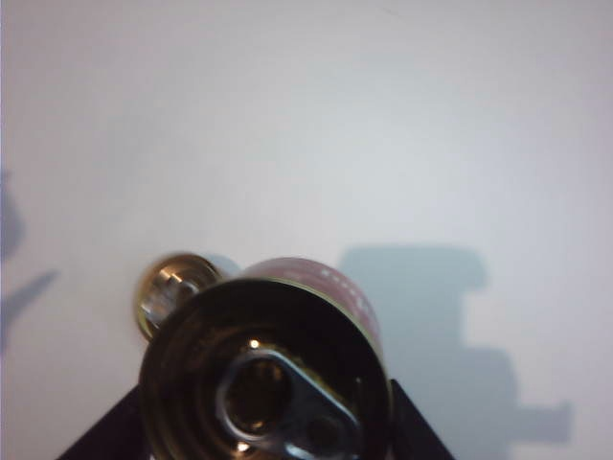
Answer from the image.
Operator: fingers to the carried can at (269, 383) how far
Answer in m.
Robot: Approximately 0.010 m
